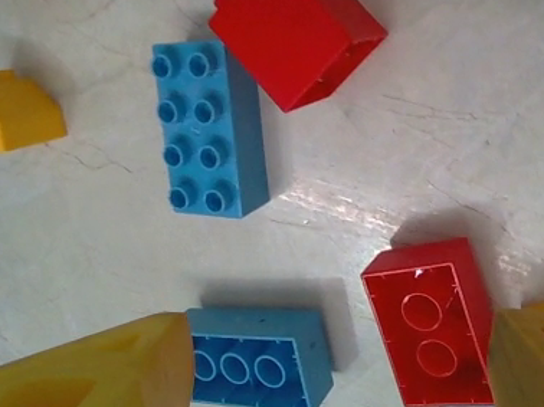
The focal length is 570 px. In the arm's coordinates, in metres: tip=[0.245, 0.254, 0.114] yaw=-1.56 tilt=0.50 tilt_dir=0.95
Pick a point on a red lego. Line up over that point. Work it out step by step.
Red lego: at (431, 322)
Where the gripper would land: (463, 186)
Offset right in the image ~ -0.005 m
Offset up in the image ~ -0.040 m
Image right, in the arm's axes = (cos(yaw), sin(yaw)) = (cos(-1.56), sin(-1.56)) = (0.011, -1.000)
Image up, in the arm's axes = (-sin(yaw), cos(yaw)) = (1.000, 0.011)
Move = offset right * image right + offset up * image up = -0.005 * (0.011, -1.000) + (-0.040) * (1.000, 0.011) = (-0.040, 0.005) m
Target = tip + move = (0.245, 0.254) + (-0.040, 0.005) = (0.205, 0.259) m
Distance to move = sqrt((-0.040)**2 + 0.005**2) = 0.040 m
Already lined up (within 0.02 m)? 0.040 >= 0.02, so no
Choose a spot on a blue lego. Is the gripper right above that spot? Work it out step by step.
Blue lego: at (258, 358)
Where the gripper would land: (463, 186)
Offset right in the image ~ -0.070 m
Offset up in the image ~ -0.068 m
Image right, in the arm's axes = (cos(yaw), sin(yaw)) = (cos(-1.56), sin(-1.56)) = (0.011, -1.000)
Image up, in the arm's axes = (-sin(yaw), cos(yaw)) = (1.000, 0.011)
Move = offset right * image right + offset up * image up = -0.070 * (0.011, -1.000) + (-0.068) * (1.000, 0.011) = (-0.069, 0.069) m
Target = tip + move = (0.245, 0.254) + (-0.069, 0.069) = (0.176, 0.323) m
Distance to move = sqrt((-0.069)**2 + 0.069**2) = 0.098 m
Lined up (within 0.02 m)? 0.098 >= 0.02, so no
